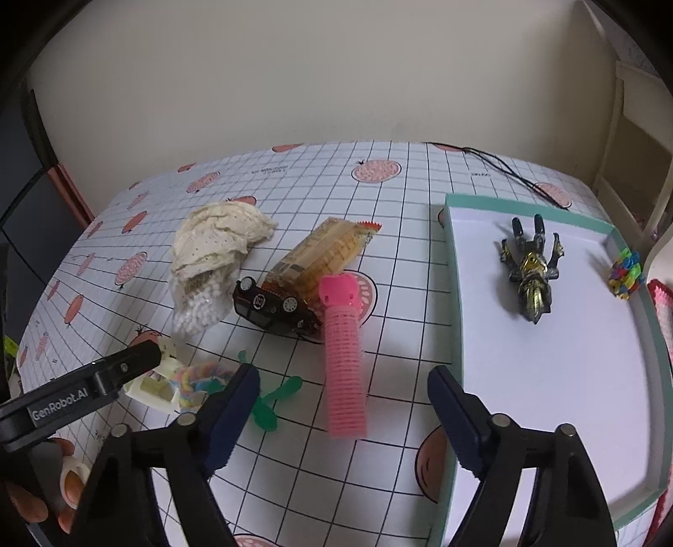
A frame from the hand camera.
From where the picture was taken, the black toy car located at 273,309 is about 0.17 meters away.
From where the picture was taken, the snack packet located at 319,256 is about 0.19 meters away.
From where the picture was taken, the cream cloth located at 218,239 is about 0.18 meters away.
From where the picture was taken, pixel 156,115 is about 0.44 meters away.
From where the picture was taken, the pink hair roller located at 343,357 is about 0.15 meters away.
From where the picture was taken, pixel 188,234 is about 0.20 meters away.
Along the camera's viewing axis, pixel 475,102 is 0.31 meters out.
